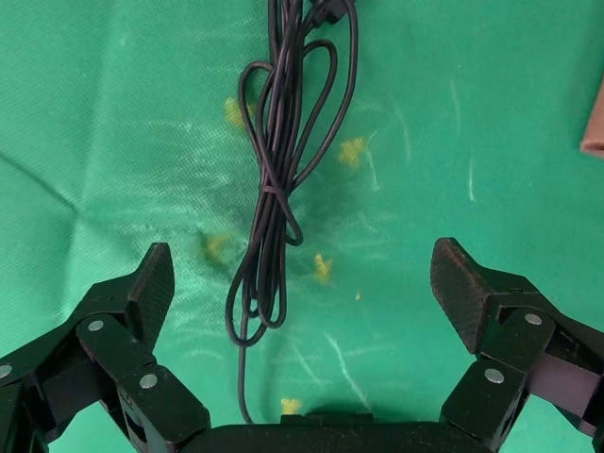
[request] Please identify which of the point at (570,389) and the point at (12,89) is nearest the camera.
[reply] the point at (570,389)
[request] Please report the distance between the lens and the point at (468,207). In mm, please.
[reply] about 223 millimeters
[request] The point at (333,187) is less than 100 millimeters from camera, true?
[reply] no
[request] What is the depth value of the point at (595,291)? In mm, please.
[reply] about 266 millimeters
[request] Estimate depth: the point at (9,147). In mm, please.
[reply] about 152 millimeters
[request] Depth reading at the point at (466,115)? In mm, please.
[reply] about 211 millimeters
